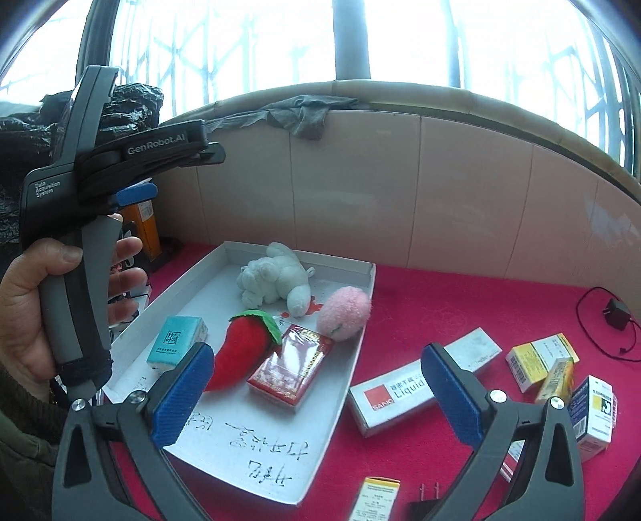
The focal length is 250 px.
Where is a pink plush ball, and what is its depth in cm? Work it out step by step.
Pixel: (345, 308)
Endpoints: (328, 338), (361, 289)
Span in pixels = sqrt((361 - 328)**2 + (338 - 289)**2) = 59 px
Physical span ~ 5.9 cm
Depth = focal length * physical span / span in pixels = 250 * 5.9 / 59 = 25.0 cm
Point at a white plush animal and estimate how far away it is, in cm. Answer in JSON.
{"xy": [276, 278], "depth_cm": 31.0}
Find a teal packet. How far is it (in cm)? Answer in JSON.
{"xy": [176, 338], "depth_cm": 23.4}
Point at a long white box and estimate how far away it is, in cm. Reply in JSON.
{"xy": [420, 387], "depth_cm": 19.0}
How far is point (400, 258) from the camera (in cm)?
40.4
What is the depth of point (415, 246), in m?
0.387
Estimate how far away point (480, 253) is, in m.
0.358
